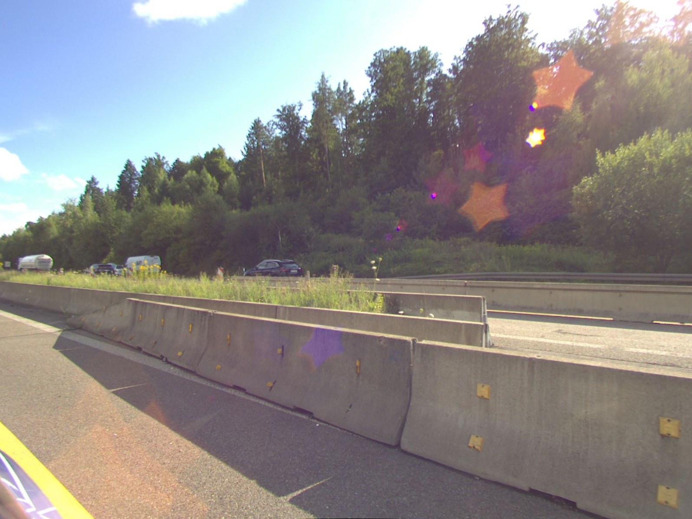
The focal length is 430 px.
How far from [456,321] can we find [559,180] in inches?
1569

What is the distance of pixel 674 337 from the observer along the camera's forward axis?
7202mm

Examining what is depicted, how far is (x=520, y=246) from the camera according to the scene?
3603 cm

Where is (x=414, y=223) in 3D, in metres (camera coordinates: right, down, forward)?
(6.73, -3.45, 42.27)

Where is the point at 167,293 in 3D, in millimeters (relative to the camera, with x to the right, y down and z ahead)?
(-4194, 775, 10251)

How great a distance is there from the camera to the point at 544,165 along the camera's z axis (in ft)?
146

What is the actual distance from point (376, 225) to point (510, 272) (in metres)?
14.3

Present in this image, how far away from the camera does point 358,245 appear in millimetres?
41563

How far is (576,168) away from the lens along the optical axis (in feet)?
135

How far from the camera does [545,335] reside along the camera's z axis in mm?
7558

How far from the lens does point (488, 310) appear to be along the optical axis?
6459 mm

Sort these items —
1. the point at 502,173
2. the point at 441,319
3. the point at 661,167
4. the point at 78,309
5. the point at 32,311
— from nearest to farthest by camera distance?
the point at 441,319, the point at 78,309, the point at 32,311, the point at 661,167, the point at 502,173

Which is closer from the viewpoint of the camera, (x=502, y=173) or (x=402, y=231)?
(x=402, y=231)

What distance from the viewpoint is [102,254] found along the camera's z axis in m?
80.1

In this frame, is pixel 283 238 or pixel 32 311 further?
pixel 283 238

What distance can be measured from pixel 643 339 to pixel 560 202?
108ft

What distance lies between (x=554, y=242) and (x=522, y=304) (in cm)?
2669

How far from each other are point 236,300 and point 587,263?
2683 centimetres

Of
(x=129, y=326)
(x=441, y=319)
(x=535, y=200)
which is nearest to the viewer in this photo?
(x=441, y=319)

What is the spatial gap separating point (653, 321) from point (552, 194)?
3292cm

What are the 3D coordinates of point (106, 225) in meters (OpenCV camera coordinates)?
(-44.02, -6.11, 80.24)

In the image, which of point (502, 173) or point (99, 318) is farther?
point (502, 173)

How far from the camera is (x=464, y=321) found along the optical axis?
653 cm
